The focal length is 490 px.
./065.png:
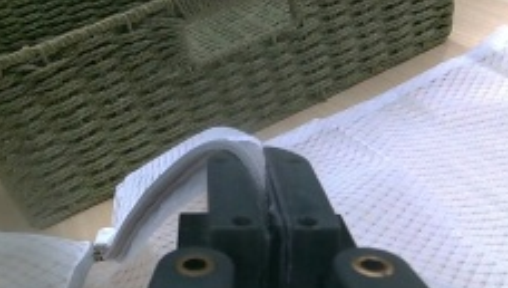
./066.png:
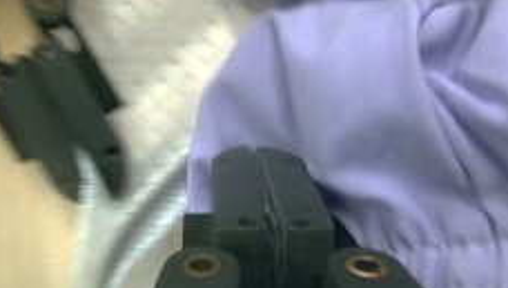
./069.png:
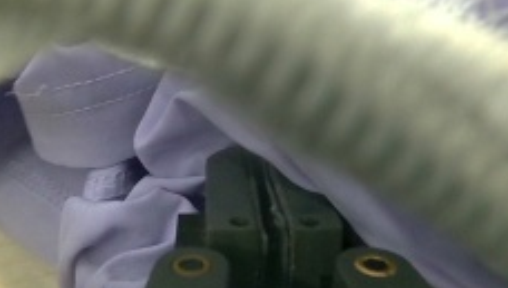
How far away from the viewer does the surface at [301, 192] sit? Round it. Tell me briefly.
Maybe 9 cm.
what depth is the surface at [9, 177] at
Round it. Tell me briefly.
Somewhere near 13 cm.
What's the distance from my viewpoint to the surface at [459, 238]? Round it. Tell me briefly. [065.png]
Depth: 27 cm.
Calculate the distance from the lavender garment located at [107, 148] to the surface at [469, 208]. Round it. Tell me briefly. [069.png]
About 8 cm.
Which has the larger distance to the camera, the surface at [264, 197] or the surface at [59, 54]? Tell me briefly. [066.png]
It's the surface at [59, 54].
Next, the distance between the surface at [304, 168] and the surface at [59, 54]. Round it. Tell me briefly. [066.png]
Roughly 6 cm in a straight line.
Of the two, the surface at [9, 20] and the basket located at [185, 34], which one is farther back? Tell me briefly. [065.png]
The surface at [9, 20], I'd say.
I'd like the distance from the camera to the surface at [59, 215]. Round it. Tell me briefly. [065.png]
Close to 33 cm.
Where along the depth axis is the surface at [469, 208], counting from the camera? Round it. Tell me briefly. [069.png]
The camera is 8 cm from the surface at [469, 208].
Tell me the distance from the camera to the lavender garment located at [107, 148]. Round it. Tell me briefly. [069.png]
12 cm from the camera.
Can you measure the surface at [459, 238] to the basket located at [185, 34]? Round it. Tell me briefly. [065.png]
20 cm
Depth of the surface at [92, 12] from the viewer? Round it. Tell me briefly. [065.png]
Around 53 cm.
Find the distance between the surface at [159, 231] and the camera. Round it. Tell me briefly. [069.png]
The surface at [159, 231] sits about 10 cm away.
